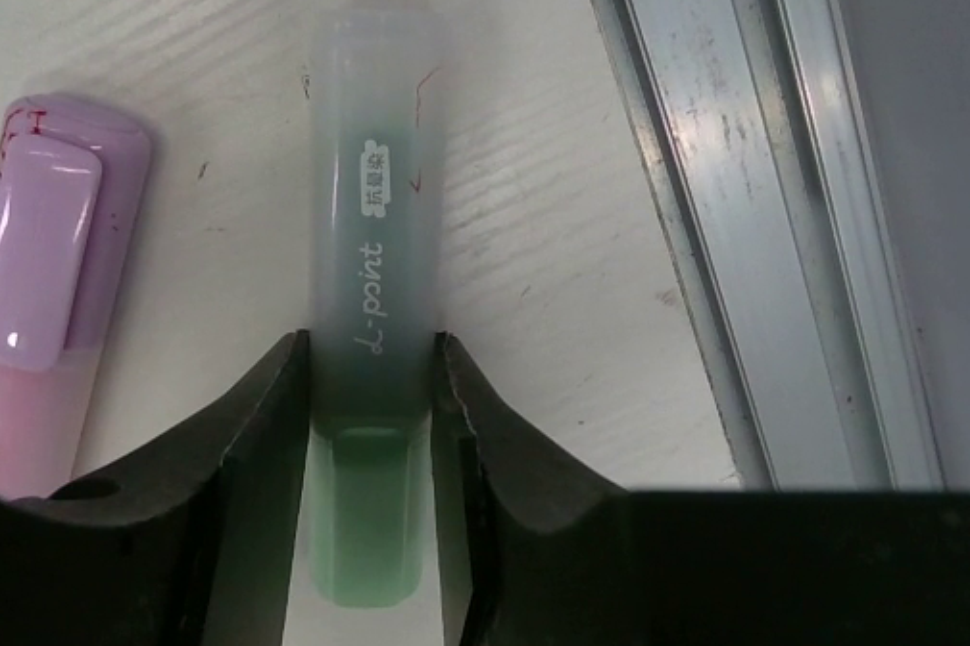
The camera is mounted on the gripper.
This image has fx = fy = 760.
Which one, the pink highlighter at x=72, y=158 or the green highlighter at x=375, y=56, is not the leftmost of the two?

the green highlighter

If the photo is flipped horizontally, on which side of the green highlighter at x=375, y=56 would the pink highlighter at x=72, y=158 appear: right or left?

right

